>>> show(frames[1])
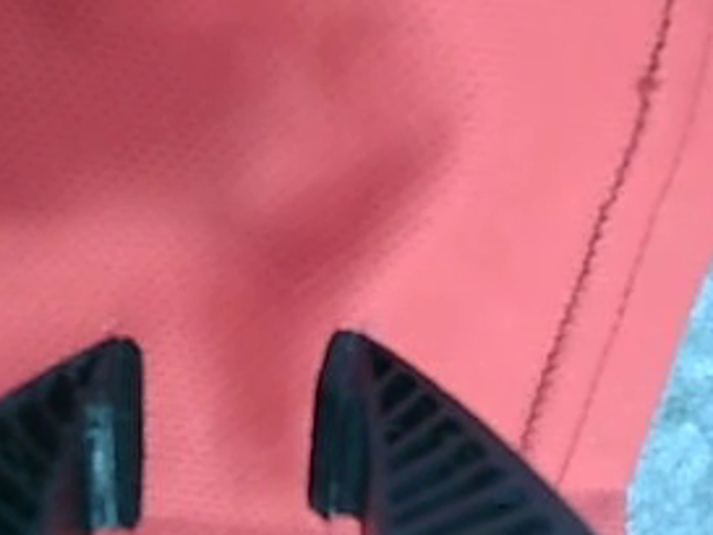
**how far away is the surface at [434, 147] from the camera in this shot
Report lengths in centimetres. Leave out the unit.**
14.9

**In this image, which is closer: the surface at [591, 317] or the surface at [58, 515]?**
surface at [58, 515]

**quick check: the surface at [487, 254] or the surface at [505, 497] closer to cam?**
surface at [505, 497]

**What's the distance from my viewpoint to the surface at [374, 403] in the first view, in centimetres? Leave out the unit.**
11.2

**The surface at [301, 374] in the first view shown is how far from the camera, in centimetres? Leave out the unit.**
15.7

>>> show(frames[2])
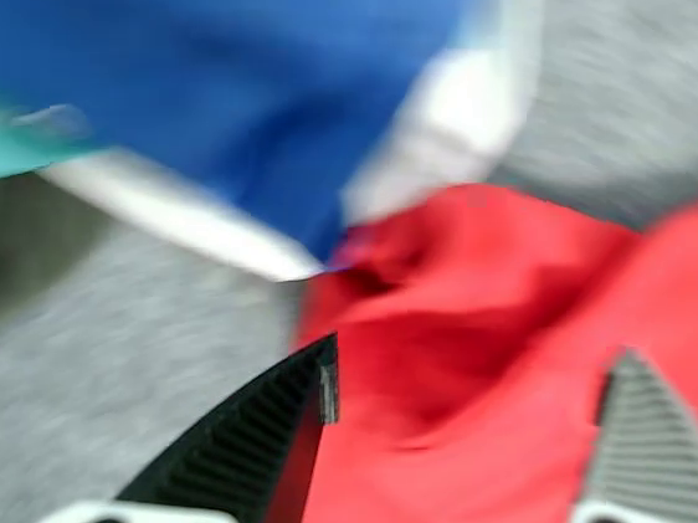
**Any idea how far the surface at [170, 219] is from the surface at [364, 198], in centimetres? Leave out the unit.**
5.7

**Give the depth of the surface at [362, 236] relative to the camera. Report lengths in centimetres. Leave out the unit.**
17.6

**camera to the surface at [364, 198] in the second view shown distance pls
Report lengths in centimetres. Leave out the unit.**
17.2

